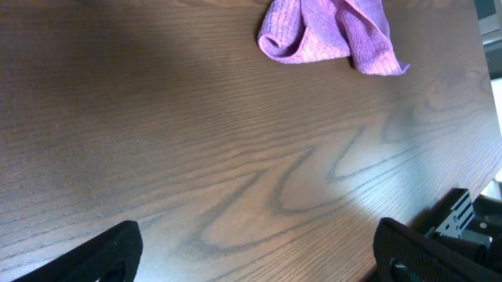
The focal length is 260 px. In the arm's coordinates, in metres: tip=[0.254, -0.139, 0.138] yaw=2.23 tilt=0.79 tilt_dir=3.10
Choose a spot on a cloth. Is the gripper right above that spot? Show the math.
Cloth: at (314, 30)
Where the gripper would land: (158, 196)
Offset right in the image ≈ 0.165 m
Offset up in the image ≈ 0.190 m
Image right, in the arm's axes = (cos(yaw), sin(yaw)) = (cos(2.23), sin(2.23)) = (-0.612, 0.790)
Image up, in the arm's axes = (-sin(yaw), cos(yaw)) = (-0.790, -0.612)
Move = offset right × image right + offset up × image up = 0.165 × (-0.612, 0.790) + 0.190 × (-0.790, -0.612) = (-0.251, 0.014) m
Goal = tip + move = (0.254, -0.139) + (-0.251, 0.014) = (0.003, -0.125) m
Distance to move = √((-0.251)² + 0.014²) = 0.251 m
Lined up (within 0.02 m)? 0.251 ≥ 0.02, so no
